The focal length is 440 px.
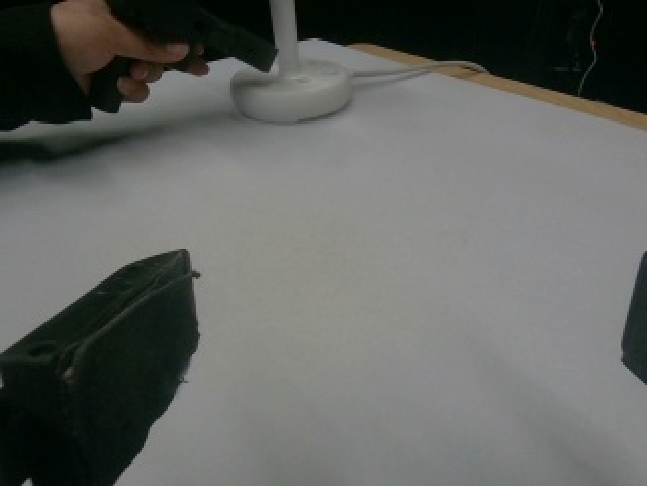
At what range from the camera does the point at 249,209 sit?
29.5 centimetres

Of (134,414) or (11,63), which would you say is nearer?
(134,414)

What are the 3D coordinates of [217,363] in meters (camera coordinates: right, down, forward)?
(-0.046, 0.052, 0.196)

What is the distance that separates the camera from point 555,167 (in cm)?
31.6

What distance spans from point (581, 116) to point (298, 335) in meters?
0.35

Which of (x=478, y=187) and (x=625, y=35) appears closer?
(x=478, y=187)

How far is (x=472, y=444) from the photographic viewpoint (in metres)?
0.16

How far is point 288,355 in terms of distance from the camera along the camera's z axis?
0.20m

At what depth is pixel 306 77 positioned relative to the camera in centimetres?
42.0

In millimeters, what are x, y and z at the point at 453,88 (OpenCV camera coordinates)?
(142, -168, 465)

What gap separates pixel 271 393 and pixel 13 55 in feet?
1.01

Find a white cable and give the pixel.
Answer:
(421,67)

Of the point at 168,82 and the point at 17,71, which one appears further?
the point at 168,82

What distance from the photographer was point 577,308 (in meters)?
0.20

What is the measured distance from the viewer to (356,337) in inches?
7.92

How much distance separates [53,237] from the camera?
11.19 inches

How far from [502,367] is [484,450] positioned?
0.04m

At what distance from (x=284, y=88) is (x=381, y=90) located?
12.4 cm
